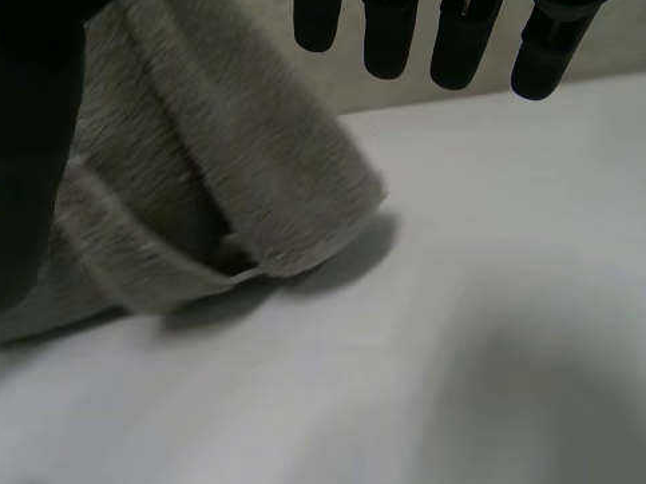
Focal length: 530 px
What is the depth value of point 314,423?
(A) 4 centimeters
(B) 13 centimeters
(C) 7 centimeters
(D) 22 centimeters
(D) 22 centimeters
Does point 165,317 or point 324,421 sit farther from the camera?
(A) point 165,317
(B) point 324,421
(A) point 165,317
Looking at this photo, what's the depth of point 39,412?
(A) 61 centimeters
(B) 28 centimeters
(C) 13 centimeters
(D) 133 centimeters
(B) 28 centimeters
What's farther from the viewpoint: point 258,6 or point 270,276?
(A) point 270,276
(B) point 258,6
(B) point 258,6
Quick sanity check: point 566,161 more than 22 centimeters out from the camera?
(A) Yes
(B) No
(A) Yes
